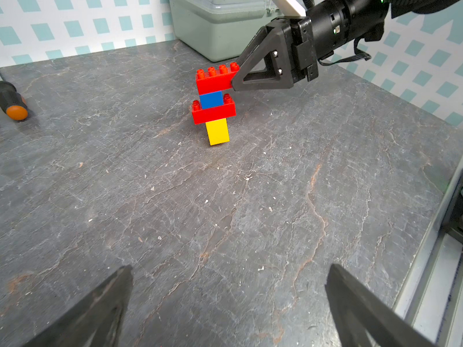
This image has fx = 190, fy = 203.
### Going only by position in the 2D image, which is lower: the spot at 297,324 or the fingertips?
the spot at 297,324

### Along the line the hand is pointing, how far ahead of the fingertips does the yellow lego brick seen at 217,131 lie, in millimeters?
245 millimeters

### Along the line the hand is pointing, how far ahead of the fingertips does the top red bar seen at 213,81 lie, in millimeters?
227 millimeters

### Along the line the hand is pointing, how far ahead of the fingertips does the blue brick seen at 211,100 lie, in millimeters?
235 millimeters

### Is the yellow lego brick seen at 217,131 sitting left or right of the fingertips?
left

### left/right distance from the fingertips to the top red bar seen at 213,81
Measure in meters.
left by 0.020 meters

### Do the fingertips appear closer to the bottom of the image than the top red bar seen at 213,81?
yes

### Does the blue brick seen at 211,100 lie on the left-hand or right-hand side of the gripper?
left

